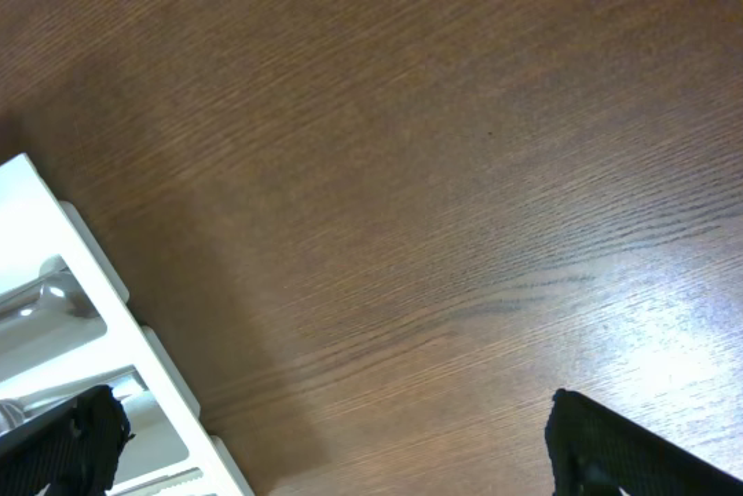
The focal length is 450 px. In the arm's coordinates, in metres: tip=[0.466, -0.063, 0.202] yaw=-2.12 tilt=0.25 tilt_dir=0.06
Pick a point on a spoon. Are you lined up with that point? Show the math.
Spoon: pixel (54, 294)
Where the gripper would land: (380, 229)
Error right in the image ≈ -0.250 m
Error up in the image ≈ -0.058 m
Image right, in the arm's axes = (cos(yaw), sin(yaw)) = (cos(-2.12), sin(-2.12)) = (-0.522, -0.853)
Image up, in the arm's axes = (-sin(yaw), cos(yaw)) = (0.853, -0.522)
Move = error right · image right + error up · image up = -0.250 · (-0.522, -0.853) + (-0.058) · (0.853, -0.522) = (0.081, 0.244) m
New position = tip + move = (0.466, -0.063) + (0.081, 0.244) = (0.547, 0.181) m
Length of the move = √(0.081² + 0.244²) = 0.257 m
Lined up (within 0.02 m)? 0.257 ≥ 0.02, so no
